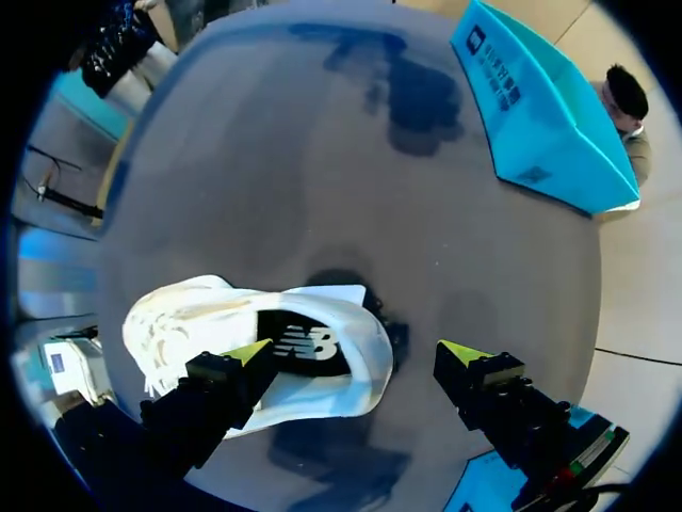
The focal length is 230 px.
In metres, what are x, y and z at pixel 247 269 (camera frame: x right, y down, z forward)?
(-0.110, 0.007, 0.208)

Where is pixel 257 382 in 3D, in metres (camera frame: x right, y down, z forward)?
(-0.044, 0.054, 0.083)

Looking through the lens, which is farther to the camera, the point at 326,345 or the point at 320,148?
the point at 320,148

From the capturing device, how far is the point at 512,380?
0.190 ft

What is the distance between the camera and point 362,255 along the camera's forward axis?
8.56 inches

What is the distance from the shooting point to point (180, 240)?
204mm

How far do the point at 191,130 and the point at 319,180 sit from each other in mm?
224

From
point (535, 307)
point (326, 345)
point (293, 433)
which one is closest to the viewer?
point (326, 345)

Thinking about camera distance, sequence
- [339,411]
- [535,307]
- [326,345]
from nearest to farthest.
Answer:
[339,411] < [326,345] < [535,307]

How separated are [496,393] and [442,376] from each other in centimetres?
3.9

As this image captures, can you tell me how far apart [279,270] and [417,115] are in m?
0.250

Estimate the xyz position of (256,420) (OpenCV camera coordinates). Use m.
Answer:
(-0.066, 0.105, 0.111)

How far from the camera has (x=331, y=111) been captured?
0.753ft

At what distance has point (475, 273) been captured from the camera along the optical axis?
22.5 centimetres

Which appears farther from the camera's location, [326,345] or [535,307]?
[535,307]

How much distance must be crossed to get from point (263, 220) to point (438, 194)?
189mm

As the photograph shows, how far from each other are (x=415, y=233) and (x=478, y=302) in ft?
0.353

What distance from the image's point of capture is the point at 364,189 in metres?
0.223

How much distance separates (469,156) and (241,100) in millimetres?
319

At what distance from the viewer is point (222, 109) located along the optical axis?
0.221 metres

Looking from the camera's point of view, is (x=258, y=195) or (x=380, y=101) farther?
(x=380, y=101)

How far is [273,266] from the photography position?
21.0 cm

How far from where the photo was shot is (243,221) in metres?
0.212
